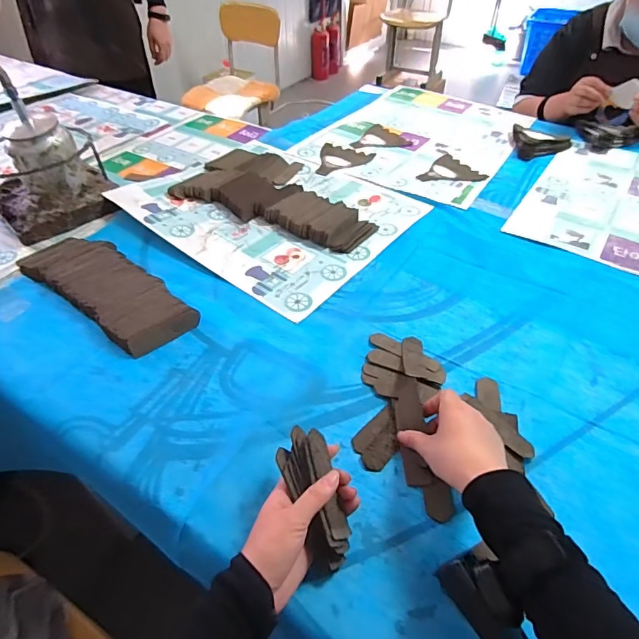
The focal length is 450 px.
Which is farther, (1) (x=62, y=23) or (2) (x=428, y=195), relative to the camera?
(1) (x=62, y=23)

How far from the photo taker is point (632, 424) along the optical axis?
48.8 cm

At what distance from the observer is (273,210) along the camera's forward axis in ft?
2.50

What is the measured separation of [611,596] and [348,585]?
19.8 cm

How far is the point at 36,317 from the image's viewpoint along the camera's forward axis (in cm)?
61.3

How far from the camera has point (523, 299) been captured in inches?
24.78

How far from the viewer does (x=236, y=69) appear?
87.80 inches

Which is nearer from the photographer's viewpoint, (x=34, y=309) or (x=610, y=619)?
(x=610, y=619)

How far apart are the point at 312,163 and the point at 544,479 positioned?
0.72m

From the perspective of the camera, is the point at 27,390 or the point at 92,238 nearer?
the point at 27,390

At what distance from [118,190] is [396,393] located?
0.62 metres

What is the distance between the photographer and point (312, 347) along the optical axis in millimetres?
577

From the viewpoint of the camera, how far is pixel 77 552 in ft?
3.50

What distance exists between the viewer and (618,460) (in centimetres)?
45.9

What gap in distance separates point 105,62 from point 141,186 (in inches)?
38.35

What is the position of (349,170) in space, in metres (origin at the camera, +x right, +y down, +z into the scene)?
(0.060, -0.299, 0.899)

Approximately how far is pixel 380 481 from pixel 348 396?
10.8 centimetres

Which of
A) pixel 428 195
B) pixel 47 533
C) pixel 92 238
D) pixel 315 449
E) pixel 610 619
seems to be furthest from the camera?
pixel 47 533

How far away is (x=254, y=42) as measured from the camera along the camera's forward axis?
2.14 m

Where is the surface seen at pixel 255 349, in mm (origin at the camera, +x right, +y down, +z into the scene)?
(-83, 39, 577)

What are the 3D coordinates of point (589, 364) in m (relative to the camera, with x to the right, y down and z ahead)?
(0.331, 0.055, 0.547)

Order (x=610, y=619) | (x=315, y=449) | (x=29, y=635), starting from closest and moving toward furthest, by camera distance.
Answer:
(x=610, y=619) < (x=315, y=449) < (x=29, y=635)

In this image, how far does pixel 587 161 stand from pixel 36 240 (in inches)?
41.68
